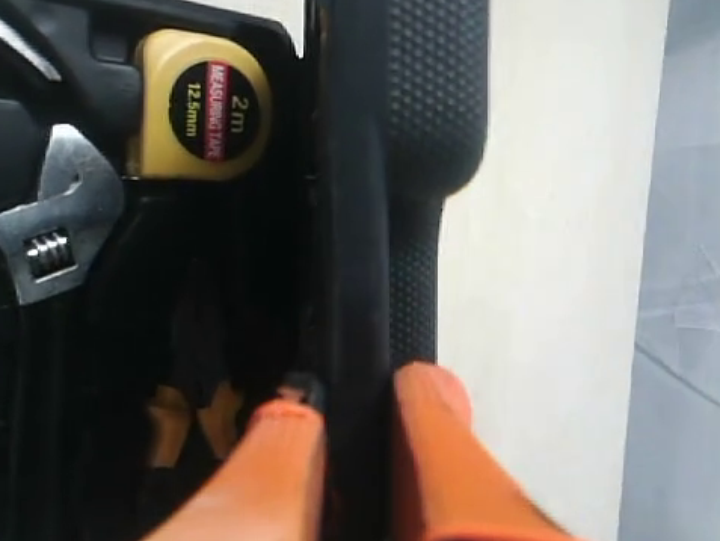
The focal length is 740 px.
- camera depth of pixel (606, 336): 57.8 centimetres.
- Distance (pixel (619, 118), pixel (652, 351)): 20.6 centimetres.
- pixel (314, 381) z-depth: 11.0 centimetres.
- camera depth of pixel (693, 121): 66.4 centimetres.
- pixel (619, 118) z distance from camera: 58.3 centimetres.
- viewer distance to pixel (352, 195): 10.7 centimetres.
